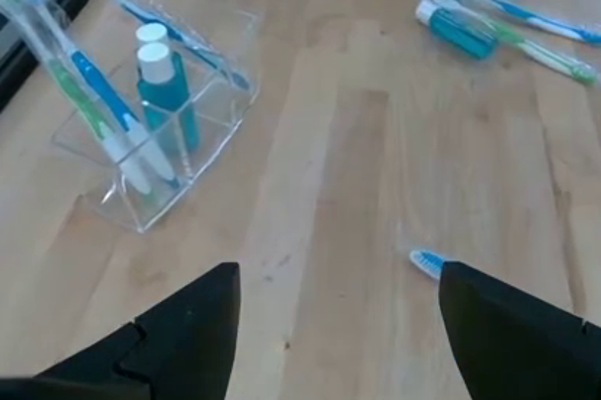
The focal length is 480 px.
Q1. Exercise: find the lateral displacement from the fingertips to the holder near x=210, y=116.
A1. left 8.7 centimeters

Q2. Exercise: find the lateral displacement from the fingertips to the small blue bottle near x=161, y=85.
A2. left 10.7 centimeters

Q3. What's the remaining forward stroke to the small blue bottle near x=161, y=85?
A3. 25.5 centimeters

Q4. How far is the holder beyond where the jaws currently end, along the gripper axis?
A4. 32.9 centimeters

